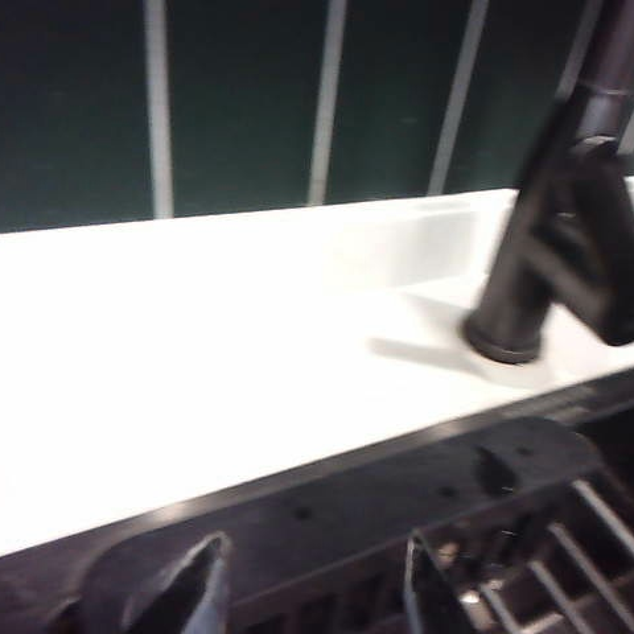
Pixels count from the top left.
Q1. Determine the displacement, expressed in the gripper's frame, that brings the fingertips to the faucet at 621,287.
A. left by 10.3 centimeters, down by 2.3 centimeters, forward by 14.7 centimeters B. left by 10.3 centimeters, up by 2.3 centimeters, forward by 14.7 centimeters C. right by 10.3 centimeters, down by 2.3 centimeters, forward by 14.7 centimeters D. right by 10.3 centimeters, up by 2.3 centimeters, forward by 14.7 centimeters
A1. C.

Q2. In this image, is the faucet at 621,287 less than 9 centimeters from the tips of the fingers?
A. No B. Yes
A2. A.

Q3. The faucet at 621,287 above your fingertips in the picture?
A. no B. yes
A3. B.

